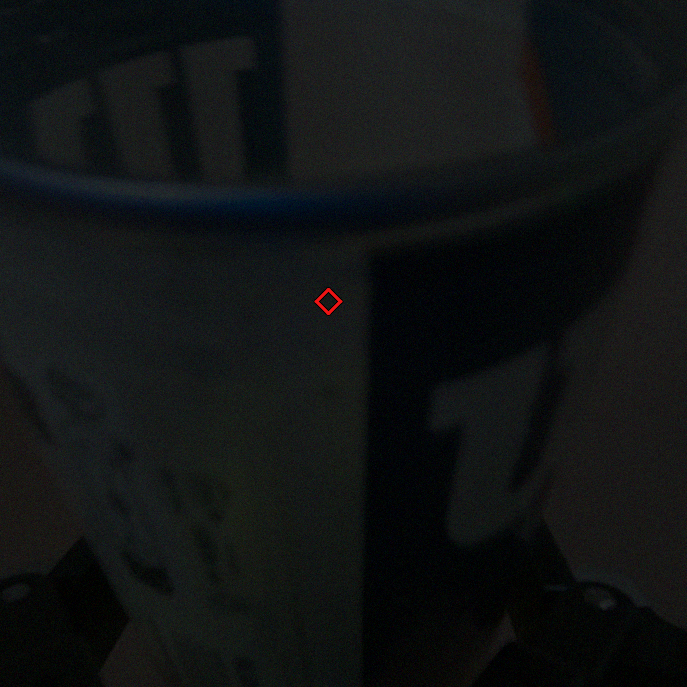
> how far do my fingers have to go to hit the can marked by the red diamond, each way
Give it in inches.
0.2 inches right, 2.7 inches up, 2.9 inches back
